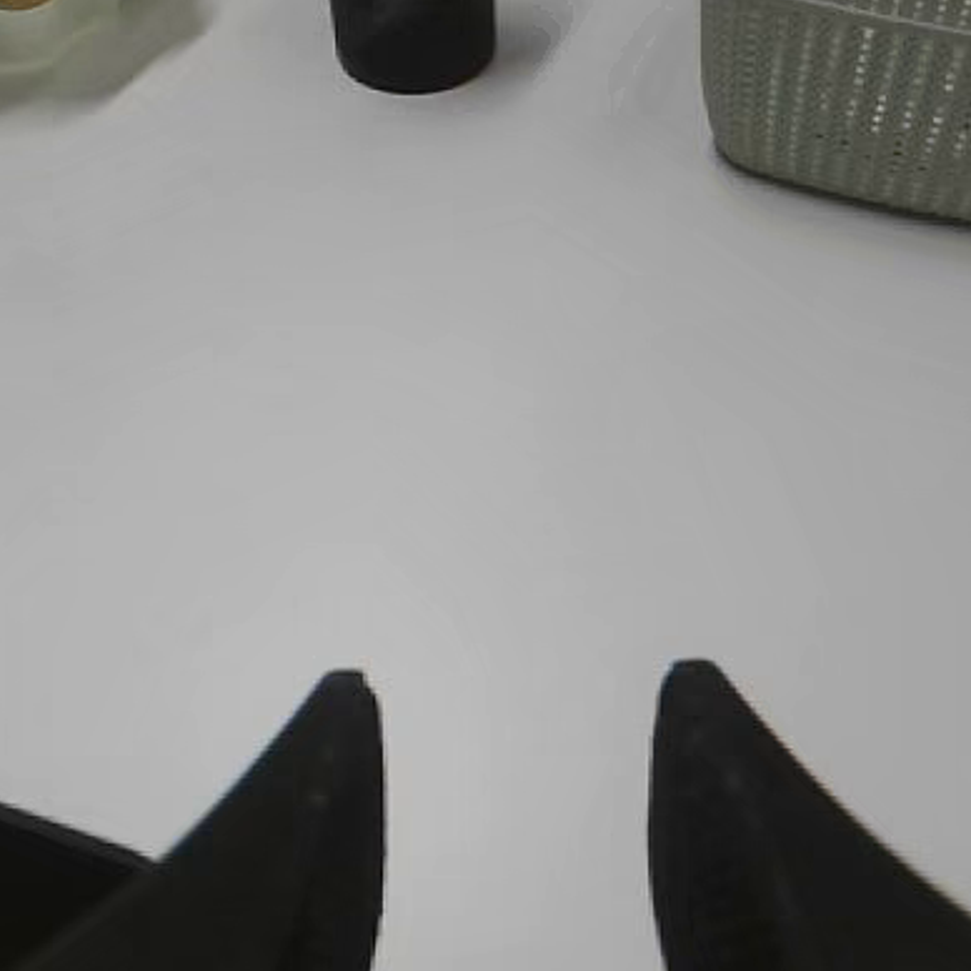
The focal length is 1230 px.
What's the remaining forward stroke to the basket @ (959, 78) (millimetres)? around 375 millimeters
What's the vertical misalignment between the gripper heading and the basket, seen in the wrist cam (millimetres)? up 30 millimeters
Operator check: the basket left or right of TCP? right
